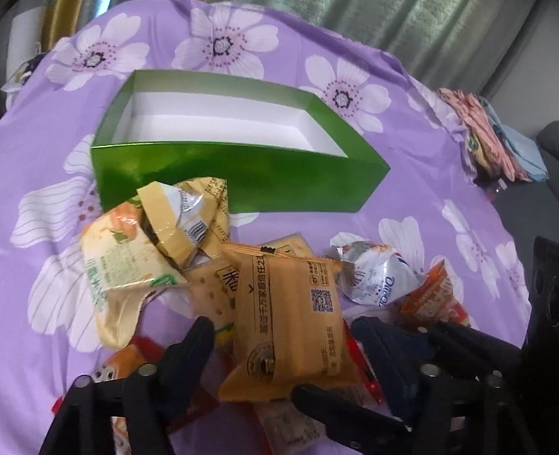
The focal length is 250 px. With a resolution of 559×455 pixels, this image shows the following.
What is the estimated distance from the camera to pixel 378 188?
0.349 meters

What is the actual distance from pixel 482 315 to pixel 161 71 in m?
0.544

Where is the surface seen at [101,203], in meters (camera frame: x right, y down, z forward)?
(-0.132, -0.022, 0.149)

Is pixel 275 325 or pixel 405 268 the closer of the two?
pixel 275 325

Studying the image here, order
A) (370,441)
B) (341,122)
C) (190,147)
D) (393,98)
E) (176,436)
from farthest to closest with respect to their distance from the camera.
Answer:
(393,98), (341,122), (190,147), (176,436), (370,441)

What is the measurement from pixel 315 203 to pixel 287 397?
0.183 m

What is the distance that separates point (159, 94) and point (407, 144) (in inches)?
21.35

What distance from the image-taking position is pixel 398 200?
0.350 meters

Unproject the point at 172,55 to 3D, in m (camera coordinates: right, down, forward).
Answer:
(-0.229, -0.374, 0.400)

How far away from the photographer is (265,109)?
1.137 ft

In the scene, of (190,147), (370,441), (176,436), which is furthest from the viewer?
(190,147)

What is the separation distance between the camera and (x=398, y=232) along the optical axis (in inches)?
11.40

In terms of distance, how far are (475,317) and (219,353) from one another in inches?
12.76

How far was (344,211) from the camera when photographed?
0.902ft

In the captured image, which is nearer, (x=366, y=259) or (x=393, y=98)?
(x=366, y=259)

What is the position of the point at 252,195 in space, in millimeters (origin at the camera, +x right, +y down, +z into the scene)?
(-23, -27, 206)

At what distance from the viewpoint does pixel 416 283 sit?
168 mm

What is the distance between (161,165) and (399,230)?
0.909 feet

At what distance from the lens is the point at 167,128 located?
0.902 feet

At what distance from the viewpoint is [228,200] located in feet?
0.662

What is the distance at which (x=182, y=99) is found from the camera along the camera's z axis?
0.286 m

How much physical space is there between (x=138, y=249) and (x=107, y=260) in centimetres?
2.1
